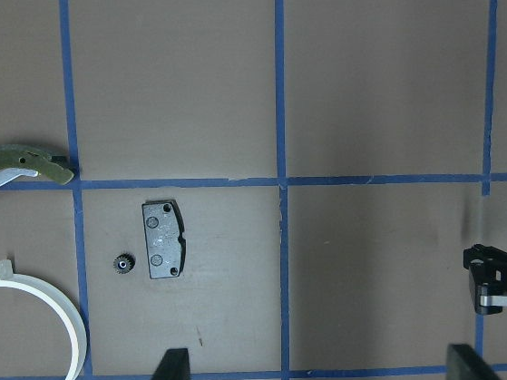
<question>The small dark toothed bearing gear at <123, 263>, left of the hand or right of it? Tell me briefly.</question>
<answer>Easy: left.</answer>
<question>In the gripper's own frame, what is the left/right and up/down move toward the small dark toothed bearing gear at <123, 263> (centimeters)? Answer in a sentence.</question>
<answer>You'd move 20.2 centimeters to the left and 5.0 centimeters down.</answer>
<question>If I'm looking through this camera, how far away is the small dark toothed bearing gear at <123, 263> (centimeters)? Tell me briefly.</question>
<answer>Around 49.5 centimeters.</answer>
